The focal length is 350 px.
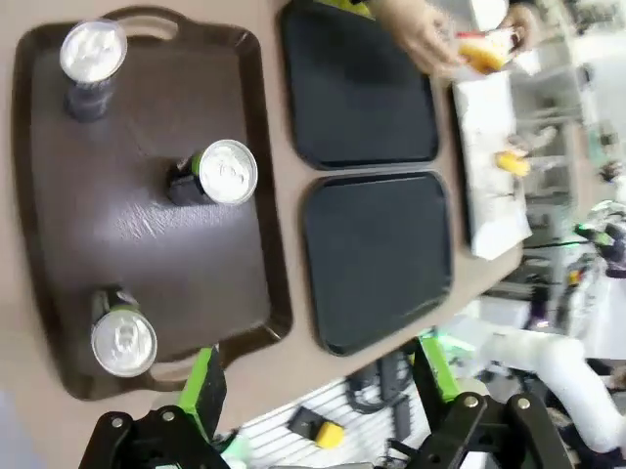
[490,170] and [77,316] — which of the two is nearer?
[77,316]

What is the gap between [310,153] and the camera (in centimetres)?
46.5

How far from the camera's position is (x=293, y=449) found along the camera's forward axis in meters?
0.653

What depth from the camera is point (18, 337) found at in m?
0.265

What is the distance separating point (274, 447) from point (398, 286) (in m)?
0.406

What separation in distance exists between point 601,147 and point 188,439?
3.521 meters

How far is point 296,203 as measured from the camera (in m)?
0.458

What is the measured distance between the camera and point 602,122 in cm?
238.4

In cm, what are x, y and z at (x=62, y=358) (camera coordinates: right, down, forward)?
(-26.0, 12.4, 28.8)

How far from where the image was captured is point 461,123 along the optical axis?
2.067 ft

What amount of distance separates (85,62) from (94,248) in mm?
189

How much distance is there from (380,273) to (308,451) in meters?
0.445

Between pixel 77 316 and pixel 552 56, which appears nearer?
pixel 77 316

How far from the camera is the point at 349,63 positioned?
50.3 centimetres

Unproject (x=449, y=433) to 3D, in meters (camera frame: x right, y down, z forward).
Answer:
(0.036, 0.051, 0.079)

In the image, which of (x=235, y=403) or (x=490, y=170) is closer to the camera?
(x=235, y=403)

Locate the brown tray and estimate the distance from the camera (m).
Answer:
(147, 225), 0.345 m

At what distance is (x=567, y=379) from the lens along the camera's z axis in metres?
0.651
